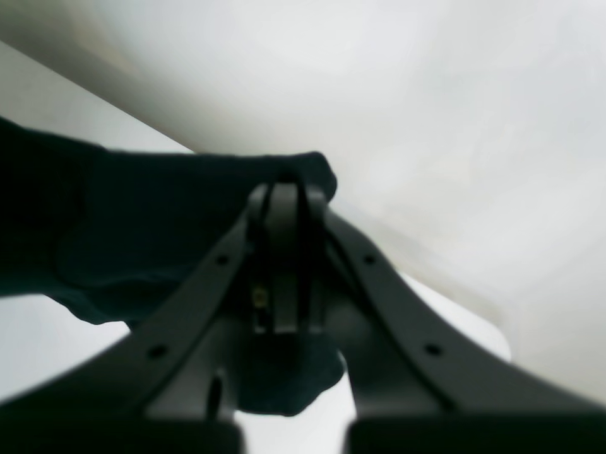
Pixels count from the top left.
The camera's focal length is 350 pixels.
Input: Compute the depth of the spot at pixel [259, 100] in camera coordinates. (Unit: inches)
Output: 24
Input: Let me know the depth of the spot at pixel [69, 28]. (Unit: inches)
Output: 26
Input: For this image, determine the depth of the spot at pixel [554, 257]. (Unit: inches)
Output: 24
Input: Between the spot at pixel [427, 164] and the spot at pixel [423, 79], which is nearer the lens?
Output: spot at pixel [423, 79]
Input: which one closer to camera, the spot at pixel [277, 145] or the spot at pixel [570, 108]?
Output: spot at pixel [570, 108]
